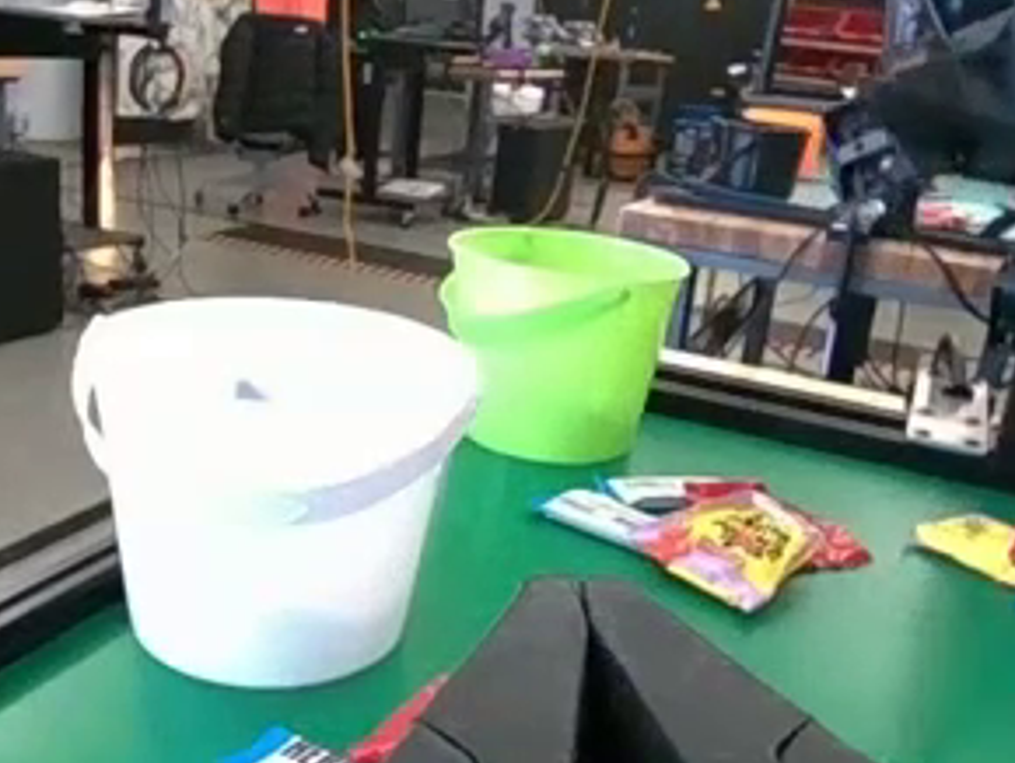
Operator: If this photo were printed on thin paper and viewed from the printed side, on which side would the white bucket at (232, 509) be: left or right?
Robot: Left.
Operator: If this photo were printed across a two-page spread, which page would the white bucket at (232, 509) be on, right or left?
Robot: Left.
